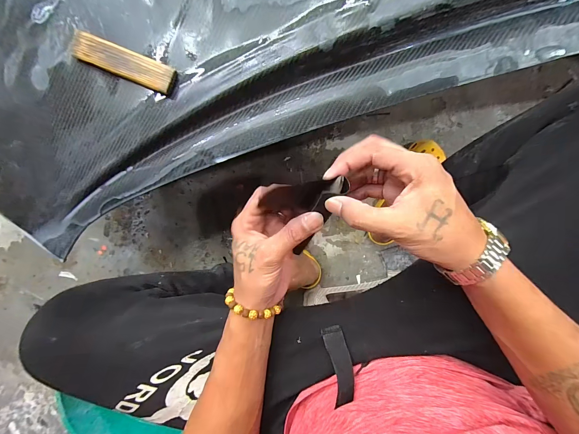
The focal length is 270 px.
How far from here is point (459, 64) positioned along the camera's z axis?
1.143ft

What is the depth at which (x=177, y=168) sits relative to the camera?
401 millimetres

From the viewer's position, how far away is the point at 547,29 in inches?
13.33

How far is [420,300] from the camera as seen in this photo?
331 millimetres

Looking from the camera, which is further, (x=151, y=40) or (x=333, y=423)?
(x=151, y=40)

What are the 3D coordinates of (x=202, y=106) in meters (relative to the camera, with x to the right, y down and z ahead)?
(-0.121, -0.153, 0.371)

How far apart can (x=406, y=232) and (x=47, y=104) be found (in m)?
0.527

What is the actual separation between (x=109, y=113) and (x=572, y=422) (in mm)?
614

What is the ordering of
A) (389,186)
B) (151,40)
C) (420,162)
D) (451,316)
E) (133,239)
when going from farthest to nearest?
(133,239) > (151,40) > (451,316) > (389,186) > (420,162)

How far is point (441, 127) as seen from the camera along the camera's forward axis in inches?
25.55

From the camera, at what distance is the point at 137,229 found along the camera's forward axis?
729mm

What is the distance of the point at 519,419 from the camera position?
25.5cm

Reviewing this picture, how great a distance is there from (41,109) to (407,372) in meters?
0.616

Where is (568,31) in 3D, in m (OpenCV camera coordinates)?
(0.348, -0.232, 0.335)

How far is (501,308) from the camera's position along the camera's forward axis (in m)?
0.222

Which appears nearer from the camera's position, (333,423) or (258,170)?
(333,423)

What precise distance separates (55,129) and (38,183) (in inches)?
3.72

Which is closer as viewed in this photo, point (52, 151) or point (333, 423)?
point (333, 423)

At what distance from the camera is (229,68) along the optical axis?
36.9cm

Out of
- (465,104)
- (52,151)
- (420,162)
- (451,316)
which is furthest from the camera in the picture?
(465,104)

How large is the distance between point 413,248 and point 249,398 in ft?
0.800

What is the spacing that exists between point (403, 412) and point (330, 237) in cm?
46.1

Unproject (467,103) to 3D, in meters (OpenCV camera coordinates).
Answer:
(0.422, -0.269, 0.637)
